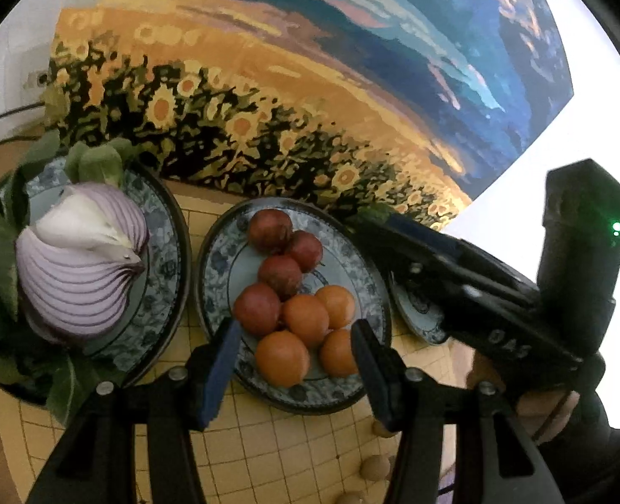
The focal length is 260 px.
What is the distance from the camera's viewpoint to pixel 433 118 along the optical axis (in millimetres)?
198

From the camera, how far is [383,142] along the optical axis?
214 mm

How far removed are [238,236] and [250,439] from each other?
0.470ft

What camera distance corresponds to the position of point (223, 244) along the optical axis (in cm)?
17.4

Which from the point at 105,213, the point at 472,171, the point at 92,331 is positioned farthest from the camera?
the point at 472,171

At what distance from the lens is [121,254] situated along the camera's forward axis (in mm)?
100

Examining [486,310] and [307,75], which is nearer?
[486,310]

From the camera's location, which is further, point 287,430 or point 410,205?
point 410,205

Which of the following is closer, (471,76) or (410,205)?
(471,76)

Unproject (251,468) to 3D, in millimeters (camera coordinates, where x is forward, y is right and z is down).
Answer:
(117, -34, 137)

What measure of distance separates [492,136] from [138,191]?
14.01 inches

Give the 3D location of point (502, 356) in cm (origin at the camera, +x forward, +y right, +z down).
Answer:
(7.6, 7.8, 4.1)

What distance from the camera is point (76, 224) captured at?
0.080 meters

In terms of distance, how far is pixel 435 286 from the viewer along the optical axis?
0.342ft

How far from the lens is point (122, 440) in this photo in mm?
43

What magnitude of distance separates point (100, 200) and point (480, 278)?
192 millimetres

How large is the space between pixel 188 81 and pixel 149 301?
0.469 ft

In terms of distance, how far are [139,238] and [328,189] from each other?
181 millimetres

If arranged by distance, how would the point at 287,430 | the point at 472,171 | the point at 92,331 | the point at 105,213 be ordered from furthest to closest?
the point at 472,171, the point at 287,430, the point at 105,213, the point at 92,331

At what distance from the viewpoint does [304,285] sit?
20.8 cm

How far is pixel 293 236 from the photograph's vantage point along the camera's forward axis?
19.3 centimetres

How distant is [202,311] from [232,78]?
0.494ft

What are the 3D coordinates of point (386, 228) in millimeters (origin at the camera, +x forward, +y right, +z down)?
(131, 40, -13)
